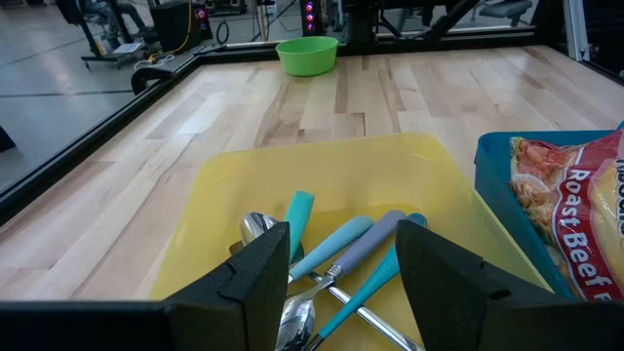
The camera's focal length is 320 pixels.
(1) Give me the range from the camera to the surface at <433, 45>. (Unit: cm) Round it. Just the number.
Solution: 65
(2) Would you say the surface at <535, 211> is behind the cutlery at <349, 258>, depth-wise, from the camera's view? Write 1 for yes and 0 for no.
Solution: 0
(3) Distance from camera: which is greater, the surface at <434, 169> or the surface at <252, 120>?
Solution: surface at <252, 120>
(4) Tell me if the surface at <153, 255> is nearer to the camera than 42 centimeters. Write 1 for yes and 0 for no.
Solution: 1
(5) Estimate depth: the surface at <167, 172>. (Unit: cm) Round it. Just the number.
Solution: 37
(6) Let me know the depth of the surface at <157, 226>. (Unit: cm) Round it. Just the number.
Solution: 29
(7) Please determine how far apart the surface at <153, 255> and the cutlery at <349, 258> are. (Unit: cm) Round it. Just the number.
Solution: 17
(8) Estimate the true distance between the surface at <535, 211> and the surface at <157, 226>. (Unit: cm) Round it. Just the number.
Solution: 30
